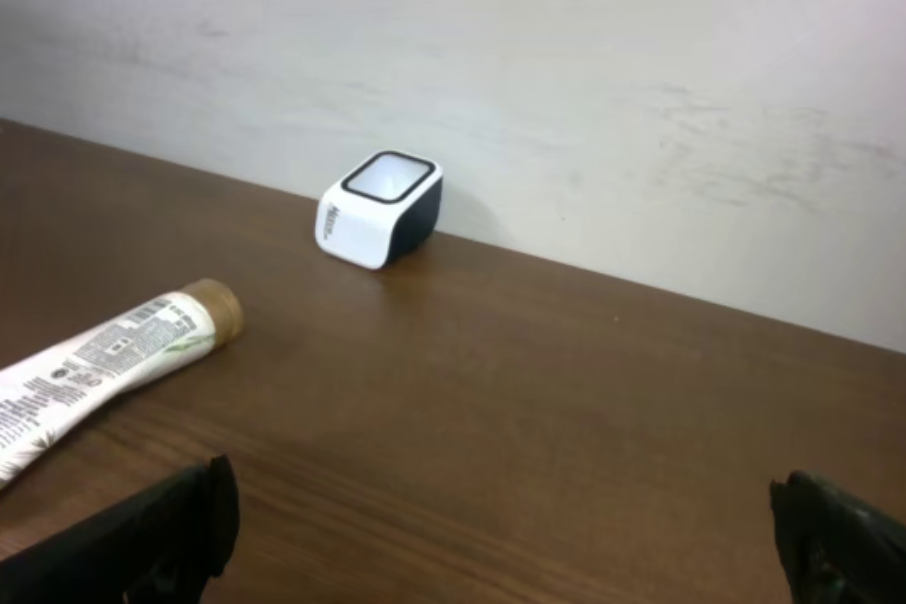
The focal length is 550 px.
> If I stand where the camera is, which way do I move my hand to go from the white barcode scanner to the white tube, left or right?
Left.
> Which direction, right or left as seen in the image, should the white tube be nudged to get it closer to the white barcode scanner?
Right.
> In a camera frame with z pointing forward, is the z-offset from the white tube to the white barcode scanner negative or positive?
Positive.
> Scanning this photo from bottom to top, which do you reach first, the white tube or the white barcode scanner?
The white tube.
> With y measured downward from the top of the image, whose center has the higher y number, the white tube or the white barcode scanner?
The white tube.
